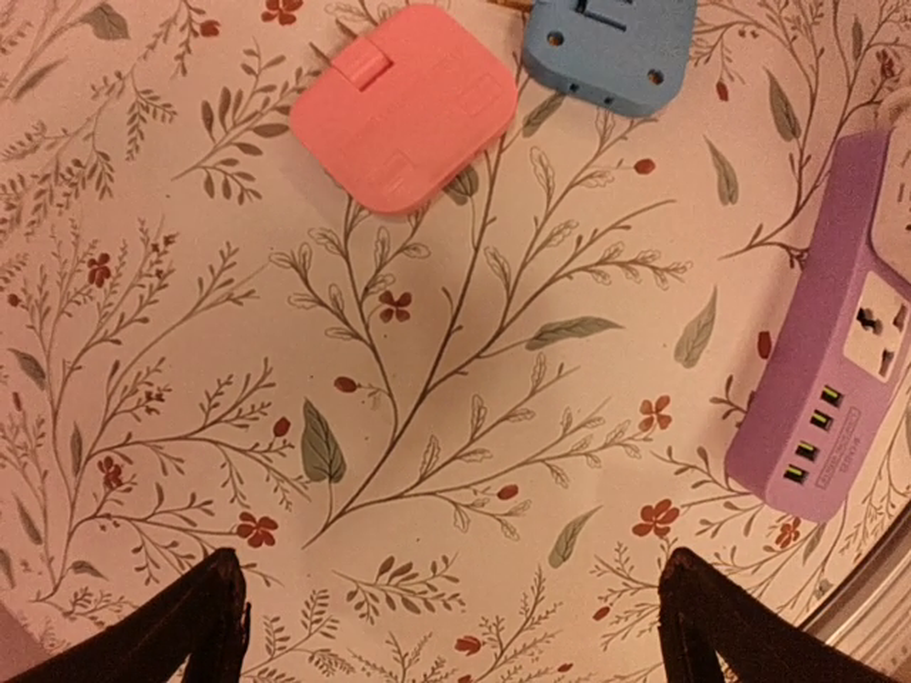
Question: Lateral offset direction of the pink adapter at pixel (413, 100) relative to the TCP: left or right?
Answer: Left

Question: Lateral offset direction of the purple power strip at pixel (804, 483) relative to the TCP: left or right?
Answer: Right

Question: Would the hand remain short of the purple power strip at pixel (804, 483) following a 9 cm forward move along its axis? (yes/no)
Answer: No

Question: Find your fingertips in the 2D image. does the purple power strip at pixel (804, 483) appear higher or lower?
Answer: Higher

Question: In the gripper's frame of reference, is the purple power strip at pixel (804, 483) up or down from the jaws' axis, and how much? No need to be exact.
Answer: 0.02 m down

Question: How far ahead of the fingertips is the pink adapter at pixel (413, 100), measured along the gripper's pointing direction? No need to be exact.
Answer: 0.10 m

